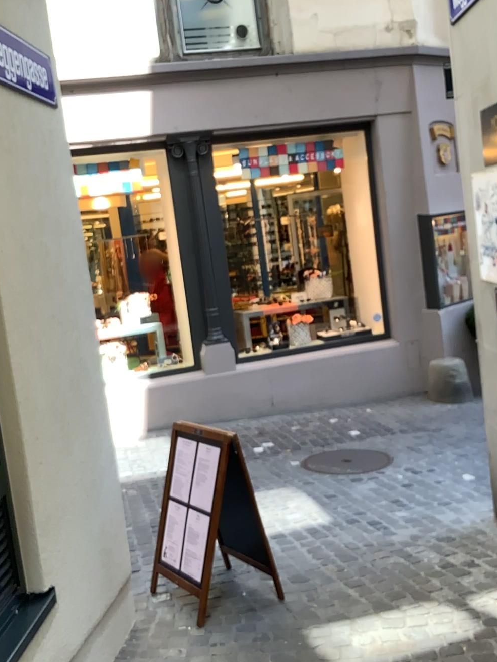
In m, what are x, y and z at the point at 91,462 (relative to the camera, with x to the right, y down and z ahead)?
(-0.65, 0.54, 3.40)

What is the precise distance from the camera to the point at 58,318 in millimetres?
3172

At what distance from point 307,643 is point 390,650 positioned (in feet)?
1.14

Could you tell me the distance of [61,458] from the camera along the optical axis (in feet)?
9.84

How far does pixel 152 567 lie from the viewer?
3.98 meters

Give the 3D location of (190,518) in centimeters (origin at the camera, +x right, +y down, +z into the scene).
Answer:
(-28, 90, 391)

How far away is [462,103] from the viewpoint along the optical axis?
424 cm

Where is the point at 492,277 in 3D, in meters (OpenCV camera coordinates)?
(1.20, -0.26, 3.94)

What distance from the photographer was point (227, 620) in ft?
11.8

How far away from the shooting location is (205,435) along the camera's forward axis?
3.97m

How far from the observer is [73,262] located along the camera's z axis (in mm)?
3390

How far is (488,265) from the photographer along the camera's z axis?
3.98 meters

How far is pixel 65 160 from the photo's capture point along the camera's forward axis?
3500 mm
